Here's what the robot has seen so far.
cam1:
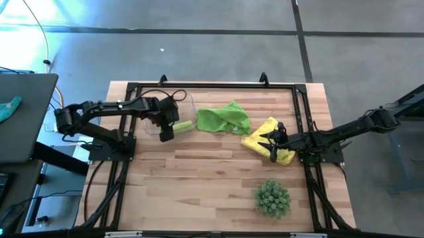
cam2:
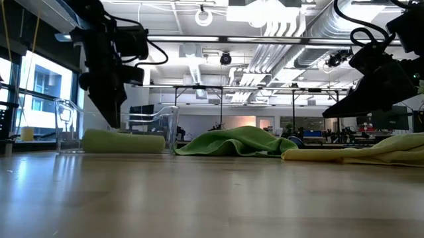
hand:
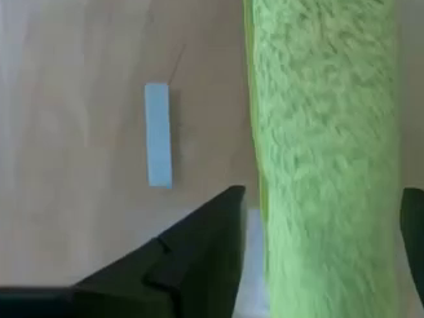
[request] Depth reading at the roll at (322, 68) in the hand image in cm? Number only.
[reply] 11.2
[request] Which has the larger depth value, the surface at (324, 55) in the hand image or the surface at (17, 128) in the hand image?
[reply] surface at (17, 128) in the hand image
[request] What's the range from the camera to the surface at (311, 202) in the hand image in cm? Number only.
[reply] 11.7
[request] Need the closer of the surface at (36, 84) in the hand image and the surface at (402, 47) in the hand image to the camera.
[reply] surface at (402, 47) in the hand image
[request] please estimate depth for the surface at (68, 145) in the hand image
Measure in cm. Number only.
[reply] 17.6
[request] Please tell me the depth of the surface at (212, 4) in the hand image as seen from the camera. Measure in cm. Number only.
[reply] 15.8
